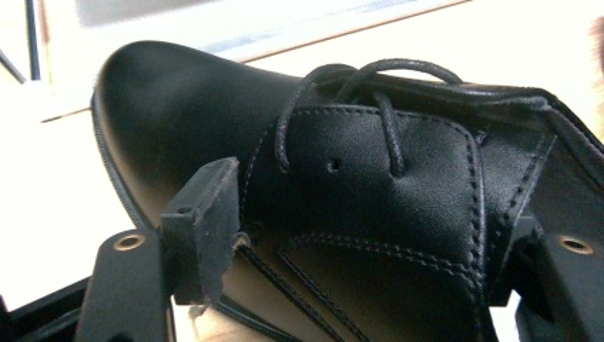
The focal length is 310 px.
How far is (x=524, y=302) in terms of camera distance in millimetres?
71

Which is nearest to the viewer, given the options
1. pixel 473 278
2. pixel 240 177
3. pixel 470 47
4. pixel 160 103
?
pixel 473 278

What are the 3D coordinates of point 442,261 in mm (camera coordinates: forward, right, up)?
(71, 32, -21)

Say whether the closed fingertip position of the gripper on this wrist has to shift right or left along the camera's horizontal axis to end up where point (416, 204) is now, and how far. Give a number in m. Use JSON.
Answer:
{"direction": "right", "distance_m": 0.019}

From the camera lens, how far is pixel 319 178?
89mm

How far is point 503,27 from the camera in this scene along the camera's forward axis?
0.889ft

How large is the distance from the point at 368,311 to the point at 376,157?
0.136ft

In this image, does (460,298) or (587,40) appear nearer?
(460,298)

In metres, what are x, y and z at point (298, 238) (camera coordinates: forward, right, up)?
(0.089, -0.001, -0.019)

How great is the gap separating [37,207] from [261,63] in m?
0.164

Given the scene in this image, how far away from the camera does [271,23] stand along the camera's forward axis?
25.2 cm

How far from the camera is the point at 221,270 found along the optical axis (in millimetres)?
84

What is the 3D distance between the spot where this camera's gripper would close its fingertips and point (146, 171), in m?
0.087

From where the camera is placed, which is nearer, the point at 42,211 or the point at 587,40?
the point at 42,211

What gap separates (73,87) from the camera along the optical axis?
0.209m

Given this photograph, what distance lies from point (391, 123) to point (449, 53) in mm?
208

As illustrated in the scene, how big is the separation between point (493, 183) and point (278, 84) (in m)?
0.083

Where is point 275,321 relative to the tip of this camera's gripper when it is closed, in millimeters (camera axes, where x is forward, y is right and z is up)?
(3, -20, -49)

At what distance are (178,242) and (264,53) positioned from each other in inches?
7.62

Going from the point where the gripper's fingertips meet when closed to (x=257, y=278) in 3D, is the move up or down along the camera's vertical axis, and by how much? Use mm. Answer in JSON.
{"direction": "down", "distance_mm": 29}

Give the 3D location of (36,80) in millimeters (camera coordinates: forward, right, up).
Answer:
(208, -180, 62)

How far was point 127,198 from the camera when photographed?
162 millimetres

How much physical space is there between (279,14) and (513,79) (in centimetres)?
19.3

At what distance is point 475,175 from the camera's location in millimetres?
74

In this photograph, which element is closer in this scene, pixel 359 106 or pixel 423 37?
pixel 359 106

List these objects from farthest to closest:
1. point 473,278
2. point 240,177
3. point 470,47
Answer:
point 470,47
point 240,177
point 473,278

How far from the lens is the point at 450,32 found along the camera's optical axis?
0.864 ft
